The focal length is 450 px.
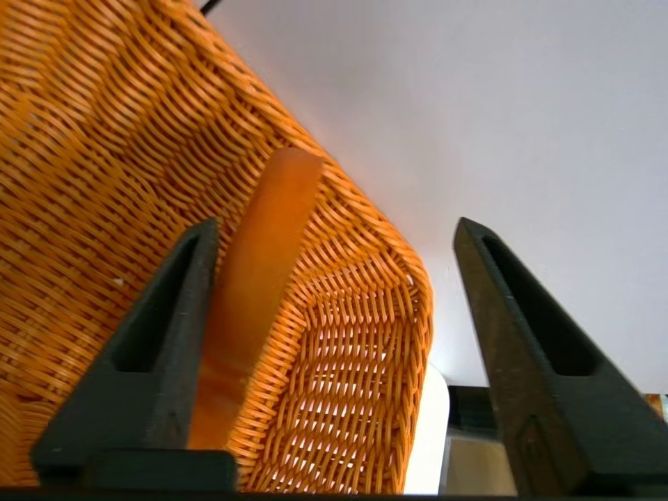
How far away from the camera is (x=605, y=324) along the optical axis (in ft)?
1.05

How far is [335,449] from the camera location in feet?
0.82

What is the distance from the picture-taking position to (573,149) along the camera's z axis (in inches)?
8.30

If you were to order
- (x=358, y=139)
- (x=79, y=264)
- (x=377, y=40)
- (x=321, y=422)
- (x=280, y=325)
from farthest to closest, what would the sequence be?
(x=280, y=325) > (x=321, y=422) > (x=358, y=139) > (x=79, y=264) > (x=377, y=40)

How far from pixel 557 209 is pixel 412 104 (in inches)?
3.83

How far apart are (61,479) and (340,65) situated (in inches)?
7.33

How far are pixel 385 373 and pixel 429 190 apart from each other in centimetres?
10.8

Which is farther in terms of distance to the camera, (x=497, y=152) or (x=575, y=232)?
(x=575, y=232)

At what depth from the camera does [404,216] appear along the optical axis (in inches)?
10.87

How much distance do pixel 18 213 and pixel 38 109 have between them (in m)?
0.05

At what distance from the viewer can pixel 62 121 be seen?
8.35 inches

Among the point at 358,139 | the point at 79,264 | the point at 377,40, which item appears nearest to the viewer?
the point at 377,40

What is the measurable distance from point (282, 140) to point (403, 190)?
76 mm

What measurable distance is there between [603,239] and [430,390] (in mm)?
237

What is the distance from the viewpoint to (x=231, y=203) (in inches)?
9.75

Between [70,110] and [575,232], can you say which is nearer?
[70,110]

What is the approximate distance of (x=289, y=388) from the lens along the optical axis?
0.28 m

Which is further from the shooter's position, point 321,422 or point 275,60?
point 321,422

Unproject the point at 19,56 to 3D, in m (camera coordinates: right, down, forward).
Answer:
(-0.139, -0.086, 0.188)

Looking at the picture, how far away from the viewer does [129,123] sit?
216 mm

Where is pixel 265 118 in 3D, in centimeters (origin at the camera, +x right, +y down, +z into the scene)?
(-3.3, -6.3, 21.5)

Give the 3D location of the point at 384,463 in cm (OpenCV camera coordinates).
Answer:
(2.6, 11.0, 23.6)

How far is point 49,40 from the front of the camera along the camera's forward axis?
185 mm
